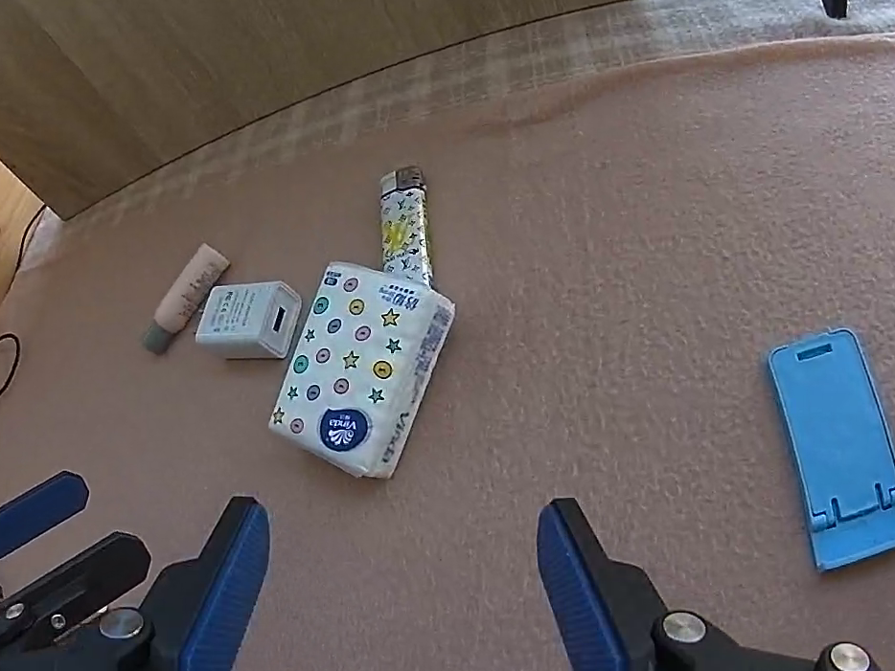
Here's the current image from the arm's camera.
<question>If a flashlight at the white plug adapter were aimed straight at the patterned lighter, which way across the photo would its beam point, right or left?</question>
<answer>Right</answer>
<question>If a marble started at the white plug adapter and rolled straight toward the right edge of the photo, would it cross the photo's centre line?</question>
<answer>Yes</answer>
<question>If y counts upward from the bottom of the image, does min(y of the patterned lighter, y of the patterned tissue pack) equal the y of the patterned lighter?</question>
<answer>No</answer>
